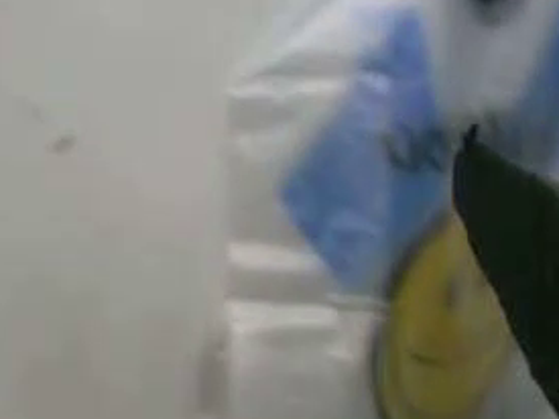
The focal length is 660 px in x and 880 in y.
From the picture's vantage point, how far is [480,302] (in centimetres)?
43.4

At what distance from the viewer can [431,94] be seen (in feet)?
1.267

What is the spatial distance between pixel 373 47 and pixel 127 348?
17.9 cm

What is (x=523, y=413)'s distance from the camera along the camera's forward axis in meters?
0.498

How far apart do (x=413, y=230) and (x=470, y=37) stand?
3.49 inches

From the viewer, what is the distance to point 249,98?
35.5 centimetres

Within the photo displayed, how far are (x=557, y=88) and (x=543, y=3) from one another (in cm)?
4.6

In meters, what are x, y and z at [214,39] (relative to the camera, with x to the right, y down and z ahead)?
(-0.034, -0.066, 0.342)

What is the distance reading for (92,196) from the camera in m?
0.324

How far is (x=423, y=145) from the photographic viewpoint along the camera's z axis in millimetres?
385

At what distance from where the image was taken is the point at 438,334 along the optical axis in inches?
16.07

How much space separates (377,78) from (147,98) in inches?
4.94

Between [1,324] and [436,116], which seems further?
[436,116]

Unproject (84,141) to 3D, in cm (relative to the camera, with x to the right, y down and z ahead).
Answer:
(-9.6, -2.5, 31.7)

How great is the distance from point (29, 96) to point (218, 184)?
10.8 cm

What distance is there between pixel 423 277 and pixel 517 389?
0.138 m

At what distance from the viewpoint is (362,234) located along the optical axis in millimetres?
372

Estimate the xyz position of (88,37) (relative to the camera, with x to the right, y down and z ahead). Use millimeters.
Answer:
(-92, -62, 308)

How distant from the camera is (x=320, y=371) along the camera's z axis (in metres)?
0.368
